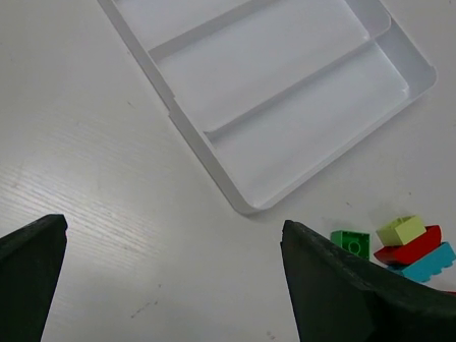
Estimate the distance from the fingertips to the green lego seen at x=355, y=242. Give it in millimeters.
306 mm
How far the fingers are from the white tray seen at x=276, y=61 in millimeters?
345 mm
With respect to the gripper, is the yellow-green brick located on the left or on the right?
right
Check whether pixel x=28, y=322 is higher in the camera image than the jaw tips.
no
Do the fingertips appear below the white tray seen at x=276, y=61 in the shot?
yes
